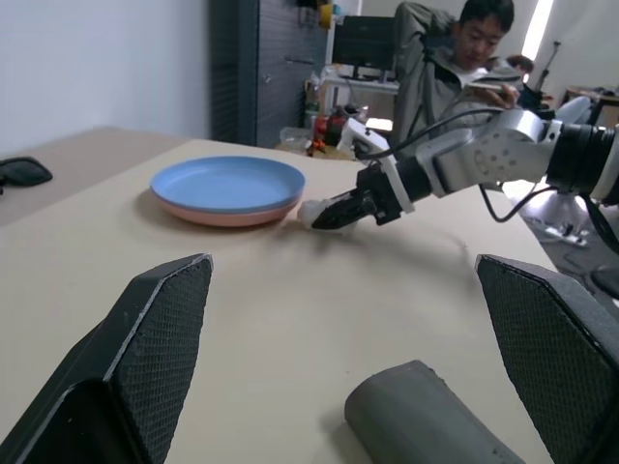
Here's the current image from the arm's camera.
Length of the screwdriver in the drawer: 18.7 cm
> Out of pixel (17, 400) and the person @ (454, 62), which is closer in?
pixel (17, 400)
> Pixel (143, 132) vs pixel (201, 263): is the first one farther from the camera?
yes
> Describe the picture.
A robot arm reaches down to a light-colored object beside a blue plate on a pale table, with a gray rolled object in front and a person standing behind.
> What's the depth to pixel (203, 164) in cm? Digits only.
57.1
> Is it more than 16 cm from the camera to pixel (600, 221)?
yes
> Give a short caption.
Robot arm beside a blue plate
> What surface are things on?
They are on a pale, cream-colored tabletop.
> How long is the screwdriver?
18.7 cm
